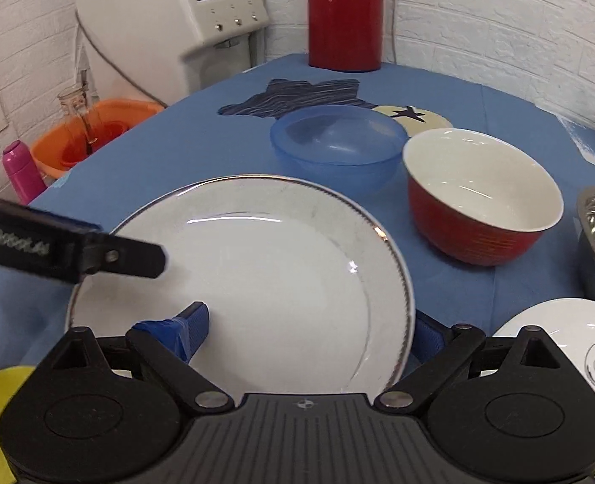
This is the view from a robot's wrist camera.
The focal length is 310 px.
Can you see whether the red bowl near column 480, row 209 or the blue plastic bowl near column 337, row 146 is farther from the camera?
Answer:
It's the blue plastic bowl.
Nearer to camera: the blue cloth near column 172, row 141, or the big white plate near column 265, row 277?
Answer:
Pretty sure it's the big white plate.
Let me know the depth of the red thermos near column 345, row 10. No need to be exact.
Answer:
About 42 centimeters.
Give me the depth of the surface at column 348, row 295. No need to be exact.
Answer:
The depth is 15 centimeters.
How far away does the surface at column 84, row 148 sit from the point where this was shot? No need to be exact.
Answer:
58 centimeters.
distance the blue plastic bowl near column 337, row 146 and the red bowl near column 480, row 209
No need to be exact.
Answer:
Around 14 centimeters.
